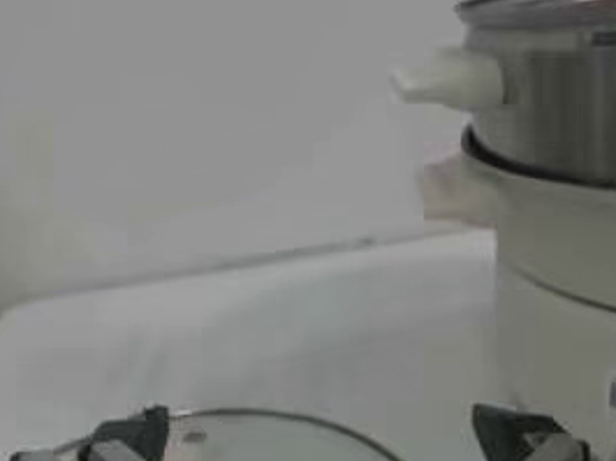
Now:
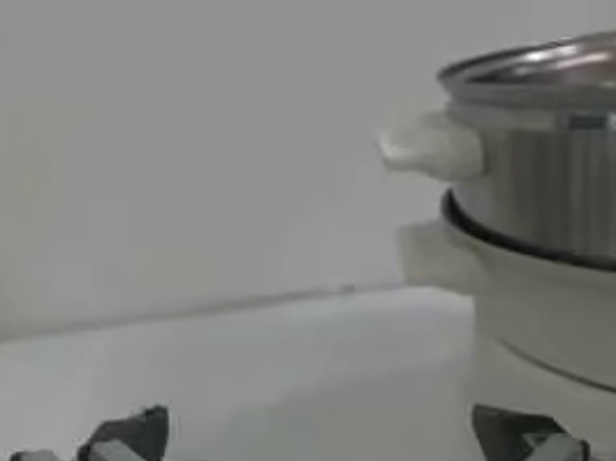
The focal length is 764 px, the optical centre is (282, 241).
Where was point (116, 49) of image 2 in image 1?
[129, 4]
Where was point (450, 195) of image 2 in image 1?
[470, 131]
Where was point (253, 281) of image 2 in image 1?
[273, 236]
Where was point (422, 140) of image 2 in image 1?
[440, 71]
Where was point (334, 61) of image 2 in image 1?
[349, 9]
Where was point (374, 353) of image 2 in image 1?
[395, 301]
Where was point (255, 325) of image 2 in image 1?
[276, 278]
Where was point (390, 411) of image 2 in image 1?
[413, 355]
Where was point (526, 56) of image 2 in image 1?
out of view
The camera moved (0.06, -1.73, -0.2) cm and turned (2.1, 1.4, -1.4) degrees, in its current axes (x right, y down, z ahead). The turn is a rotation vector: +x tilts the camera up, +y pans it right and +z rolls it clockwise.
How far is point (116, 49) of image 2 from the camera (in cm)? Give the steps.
In image 1: (129, 4)
Lens distortion: small
Without the rotation = (129, 4) rotated by (-2.1, -1.4, 1.4) degrees = (117, 29)
Shift in y = 29 − 49 = -20 px
Pixels from centre = 29 − 241 = -212 px
Depth = (focal length × move down − pixels from centre × move ahead) / shift = (764 × (-1.73) − (-212) × (-0.2)) / (-20) = (-1321.72 − 42.4) / (-20) = -1364.12 / (-20) = 68.2 cm
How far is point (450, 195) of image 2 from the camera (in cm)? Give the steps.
In image 1: (470, 131)
Lens distortion: small
Without the rotation = (470, 131) rotated by (-2.1, -1.4, 1.4) degrees = (452, 164)
Shift in y = 164 − 195 = -31 px
Pixels from centre = 164 − 241 = -77 px
Depth = (focal length × move down − pixels from centre × move ahead) / shift = (764 × (-1.73) − (-77) × (-0.2)) / (-31) = (-1321.72 − 15.4) / (-31) = -1337.12 / (-31) = 43.1 cm
